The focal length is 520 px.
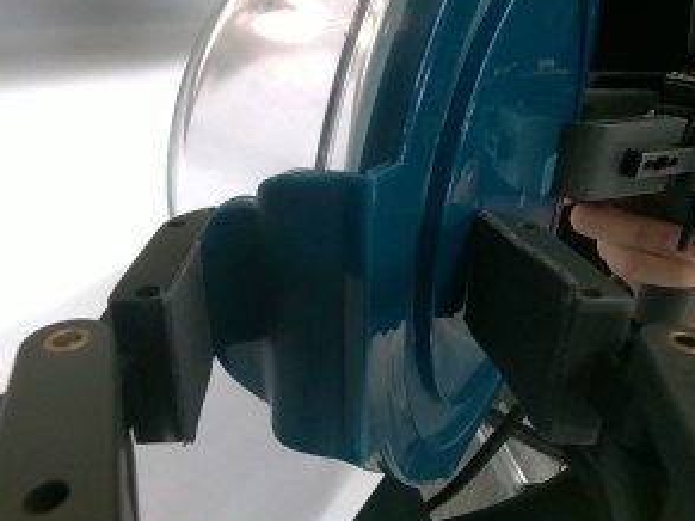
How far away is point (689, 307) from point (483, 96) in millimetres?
201

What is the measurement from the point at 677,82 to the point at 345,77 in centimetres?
19.5

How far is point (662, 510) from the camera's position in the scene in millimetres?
66

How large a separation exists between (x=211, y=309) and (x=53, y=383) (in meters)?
0.037

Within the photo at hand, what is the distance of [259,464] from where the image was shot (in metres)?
0.224

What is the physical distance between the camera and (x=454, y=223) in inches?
4.03

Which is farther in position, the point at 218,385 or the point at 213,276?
the point at 218,385

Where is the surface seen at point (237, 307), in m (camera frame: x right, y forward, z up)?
(-0.021, 0.098, -0.009)

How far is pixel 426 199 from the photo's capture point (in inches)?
3.70

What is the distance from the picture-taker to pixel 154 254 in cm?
8.8

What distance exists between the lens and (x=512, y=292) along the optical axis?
98mm

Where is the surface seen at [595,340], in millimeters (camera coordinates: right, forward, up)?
(38, 81, -12)

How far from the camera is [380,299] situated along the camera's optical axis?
0.089m

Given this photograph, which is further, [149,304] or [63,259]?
[63,259]

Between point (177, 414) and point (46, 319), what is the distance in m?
0.131

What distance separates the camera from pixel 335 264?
0.279 ft

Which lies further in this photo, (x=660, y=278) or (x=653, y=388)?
(x=660, y=278)

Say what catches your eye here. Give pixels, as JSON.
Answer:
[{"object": "clear bowl", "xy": [263, 84]}]
